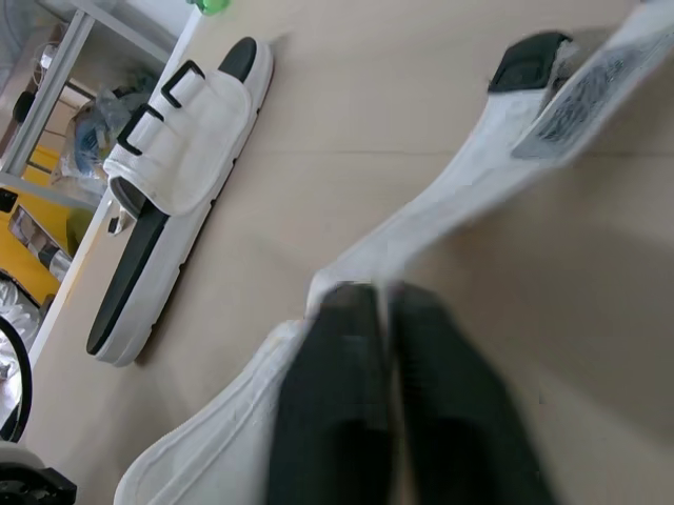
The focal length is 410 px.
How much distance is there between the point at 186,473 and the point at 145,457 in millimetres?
16

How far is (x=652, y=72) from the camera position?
0.334 feet

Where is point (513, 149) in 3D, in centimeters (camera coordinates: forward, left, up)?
(10.4, -4.5, 2.6)

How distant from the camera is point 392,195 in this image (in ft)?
0.511

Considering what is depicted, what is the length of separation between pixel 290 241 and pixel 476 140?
0.109m

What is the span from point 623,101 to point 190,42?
67.5cm

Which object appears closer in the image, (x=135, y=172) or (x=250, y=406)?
(x=250, y=406)

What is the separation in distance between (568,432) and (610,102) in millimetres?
77

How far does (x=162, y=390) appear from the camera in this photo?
0.248 m

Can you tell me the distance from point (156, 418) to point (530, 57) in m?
0.253

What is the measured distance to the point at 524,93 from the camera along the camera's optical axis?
0.116 meters

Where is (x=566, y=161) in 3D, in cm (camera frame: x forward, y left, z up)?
(10.3, -5.8, 2.3)

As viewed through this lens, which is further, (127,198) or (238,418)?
(127,198)

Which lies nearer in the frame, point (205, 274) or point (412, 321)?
point (412, 321)

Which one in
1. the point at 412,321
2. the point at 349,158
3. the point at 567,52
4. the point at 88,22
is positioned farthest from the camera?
the point at 88,22

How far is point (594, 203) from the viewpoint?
3.87 inches

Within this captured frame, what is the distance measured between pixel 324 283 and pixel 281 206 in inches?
5.08

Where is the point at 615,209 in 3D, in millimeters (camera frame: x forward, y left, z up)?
(94, -64, 10)

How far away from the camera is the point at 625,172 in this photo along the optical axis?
9.6 centimetres

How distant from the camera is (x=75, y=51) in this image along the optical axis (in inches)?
34.65

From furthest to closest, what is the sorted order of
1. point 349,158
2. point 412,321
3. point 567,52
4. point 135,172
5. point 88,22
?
1. point 88,22
2. point 135,172
3. point 349,158
4. point 567,52
5. point 412,321

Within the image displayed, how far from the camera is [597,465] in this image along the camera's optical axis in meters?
0.077

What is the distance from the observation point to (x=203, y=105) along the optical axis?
0.912ft
